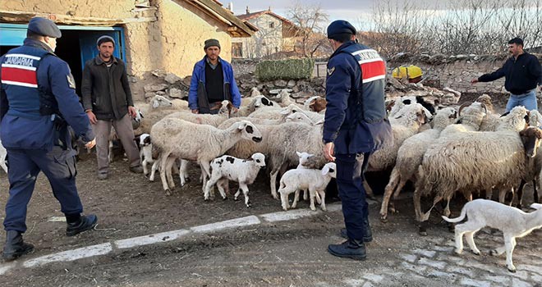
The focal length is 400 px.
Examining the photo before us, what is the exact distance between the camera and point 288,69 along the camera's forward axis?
1302 centimetres

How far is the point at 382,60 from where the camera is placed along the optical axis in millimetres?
3967

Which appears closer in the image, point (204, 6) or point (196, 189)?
point (196, 189)

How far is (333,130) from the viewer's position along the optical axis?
12.2 feet

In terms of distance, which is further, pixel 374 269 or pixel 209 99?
pixel 209 99

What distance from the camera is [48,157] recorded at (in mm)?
4098

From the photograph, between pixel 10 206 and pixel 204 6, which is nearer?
pixel 10 206

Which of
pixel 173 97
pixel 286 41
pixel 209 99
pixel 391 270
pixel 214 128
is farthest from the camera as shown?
pixel 286 41

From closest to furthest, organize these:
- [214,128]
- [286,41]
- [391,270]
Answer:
[391,270], [214,128], [286,41]

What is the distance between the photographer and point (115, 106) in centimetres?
681

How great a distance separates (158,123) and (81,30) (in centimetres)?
497

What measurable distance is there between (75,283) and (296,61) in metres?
10.6

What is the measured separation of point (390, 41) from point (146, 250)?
64.2ft

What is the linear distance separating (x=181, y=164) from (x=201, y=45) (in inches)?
211

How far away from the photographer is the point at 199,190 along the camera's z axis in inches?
248

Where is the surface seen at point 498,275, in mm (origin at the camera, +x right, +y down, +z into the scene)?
(2135, 1239, 3764)

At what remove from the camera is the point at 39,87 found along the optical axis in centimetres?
392

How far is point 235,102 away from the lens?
7691 millimetres

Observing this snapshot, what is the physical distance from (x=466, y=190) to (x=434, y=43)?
56.5 ft

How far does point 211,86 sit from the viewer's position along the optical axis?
298 inches

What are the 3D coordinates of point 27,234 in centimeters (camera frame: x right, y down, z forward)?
(-287, 108, 471)

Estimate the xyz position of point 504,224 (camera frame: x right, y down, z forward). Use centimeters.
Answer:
(228, 79, 391)

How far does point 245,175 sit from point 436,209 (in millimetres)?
2611
